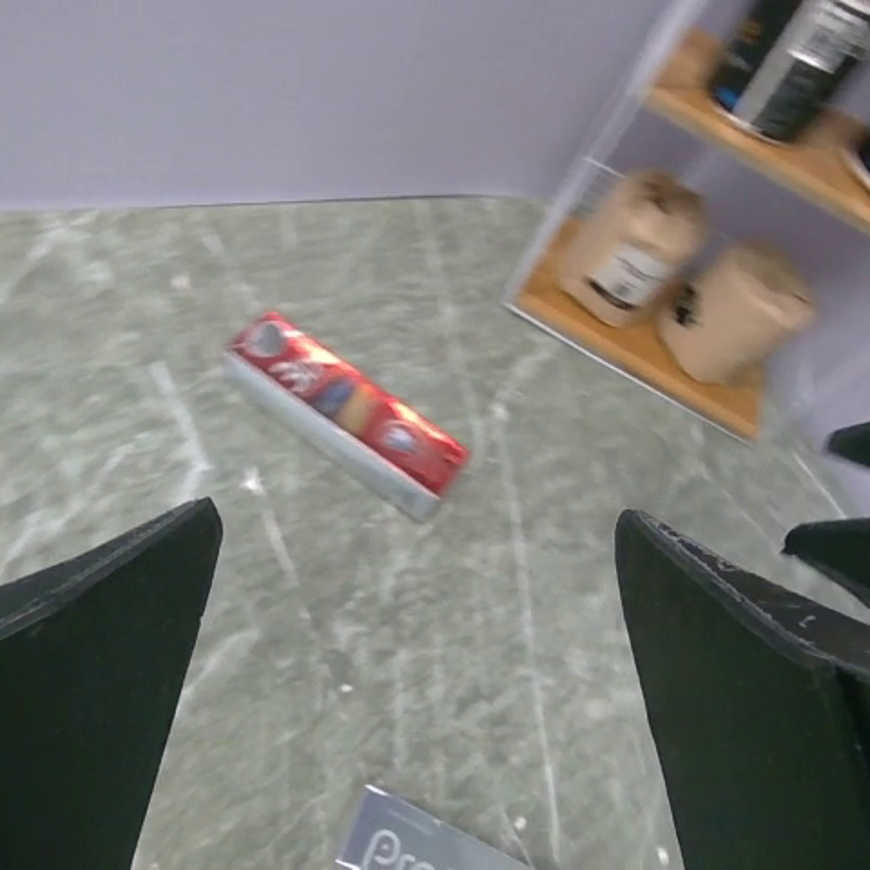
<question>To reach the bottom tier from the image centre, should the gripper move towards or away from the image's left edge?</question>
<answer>away from</answer>
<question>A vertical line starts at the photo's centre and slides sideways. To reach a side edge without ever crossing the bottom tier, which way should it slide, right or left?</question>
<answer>left</answer>
